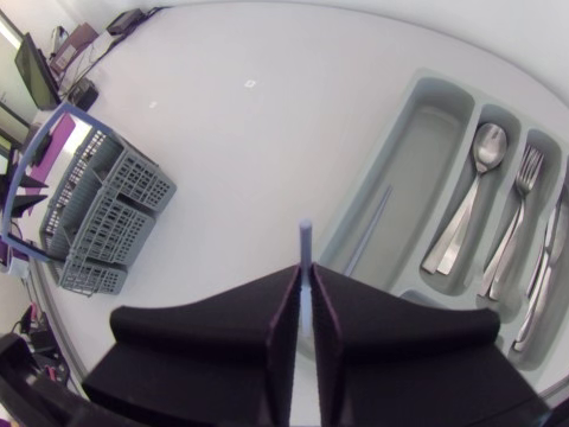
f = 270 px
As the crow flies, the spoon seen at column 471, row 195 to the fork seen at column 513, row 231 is 6.9 centimetres.
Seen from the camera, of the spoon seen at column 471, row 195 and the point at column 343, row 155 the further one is the point at column 343, row 155.
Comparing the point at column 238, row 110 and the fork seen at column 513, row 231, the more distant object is the point at column 238, row 110.
